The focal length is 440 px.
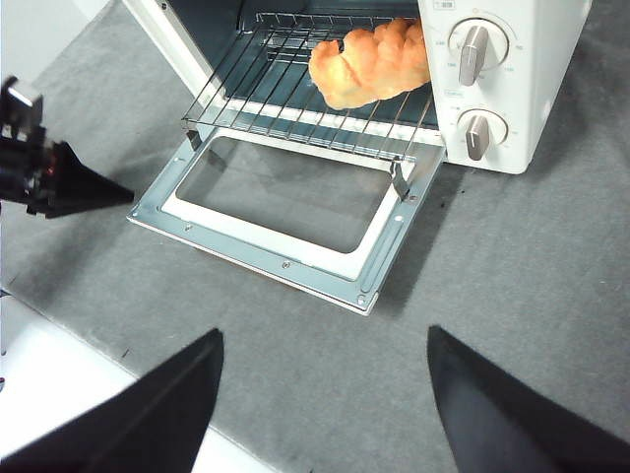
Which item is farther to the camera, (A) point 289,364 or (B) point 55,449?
(A) point 289,364

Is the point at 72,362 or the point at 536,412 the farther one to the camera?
the point at 72,362

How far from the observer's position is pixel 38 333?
47.9 centimetres

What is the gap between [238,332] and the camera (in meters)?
0.404

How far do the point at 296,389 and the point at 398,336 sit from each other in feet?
0.303

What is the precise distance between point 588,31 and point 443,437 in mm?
413

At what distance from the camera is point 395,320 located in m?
0.362

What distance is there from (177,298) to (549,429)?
1.368 feet

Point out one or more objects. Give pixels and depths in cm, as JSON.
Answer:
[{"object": "bench", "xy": [513, 256], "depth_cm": 35.7}]

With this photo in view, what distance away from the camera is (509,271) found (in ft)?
1.156

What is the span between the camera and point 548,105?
354 mm

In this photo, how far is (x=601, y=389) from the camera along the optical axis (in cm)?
29.4

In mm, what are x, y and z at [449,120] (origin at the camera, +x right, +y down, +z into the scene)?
(98, -89, 346)

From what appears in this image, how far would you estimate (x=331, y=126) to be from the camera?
0.447 m

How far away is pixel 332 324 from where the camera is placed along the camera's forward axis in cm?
37.8

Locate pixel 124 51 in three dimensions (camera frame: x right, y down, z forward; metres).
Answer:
(-0.325, -0.301, 0.732)

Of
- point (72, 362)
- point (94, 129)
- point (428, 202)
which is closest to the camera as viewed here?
point (428, 202)

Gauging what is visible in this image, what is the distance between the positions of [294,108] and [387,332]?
0.816ft
